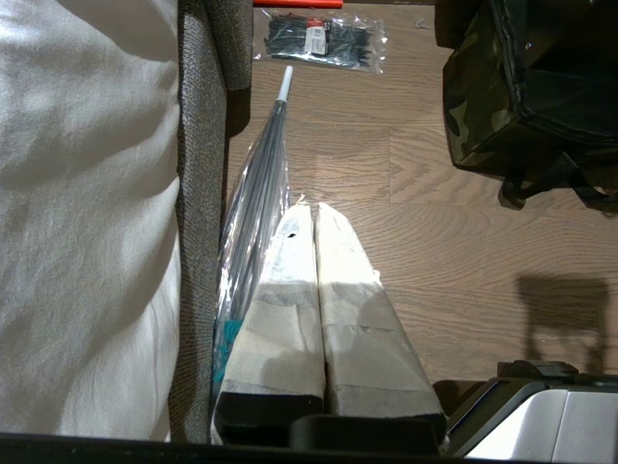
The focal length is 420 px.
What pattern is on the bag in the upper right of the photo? It has a camouflage pattern.
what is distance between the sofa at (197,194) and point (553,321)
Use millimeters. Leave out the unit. 575
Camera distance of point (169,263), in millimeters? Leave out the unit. 290
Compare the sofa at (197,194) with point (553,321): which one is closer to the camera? sofa at (197,194)
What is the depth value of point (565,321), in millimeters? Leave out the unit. 666
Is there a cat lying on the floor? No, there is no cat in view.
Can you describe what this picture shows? A gripper with two pale, tape-wrapped fingers points down over a wooden floor, with a closed clear umbrella, a grey upholstered piece with white fabric, a plastic packet of dark items and a camouflage bag around it.
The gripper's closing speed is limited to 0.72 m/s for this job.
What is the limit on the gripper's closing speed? 0.72 m/s
